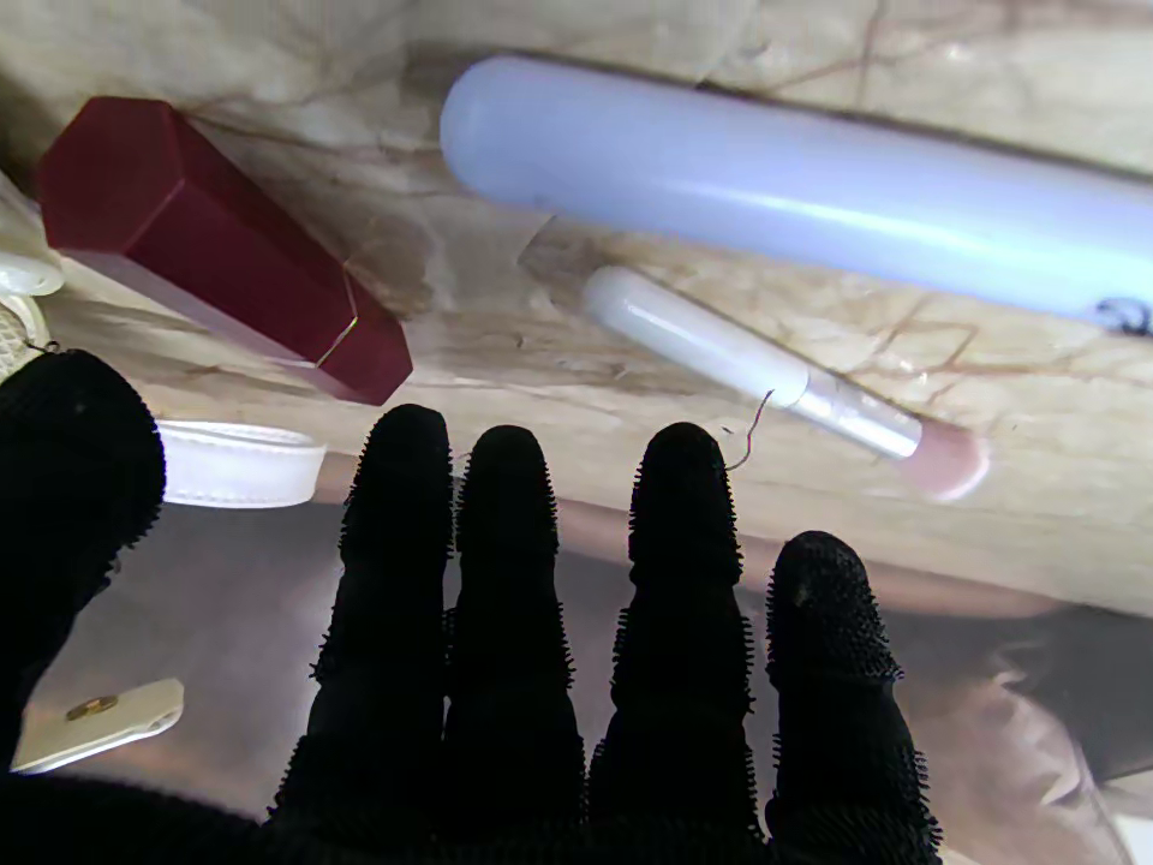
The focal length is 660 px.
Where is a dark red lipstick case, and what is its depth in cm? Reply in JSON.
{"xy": [216, 246], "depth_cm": 9.3}
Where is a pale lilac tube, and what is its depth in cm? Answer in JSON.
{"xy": [823, 198], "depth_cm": 6.6}
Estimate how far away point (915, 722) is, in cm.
38.8
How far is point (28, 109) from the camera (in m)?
0.09
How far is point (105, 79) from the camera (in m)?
0.08
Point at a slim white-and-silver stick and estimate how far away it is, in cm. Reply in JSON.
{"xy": [757, 379], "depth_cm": 12.2}
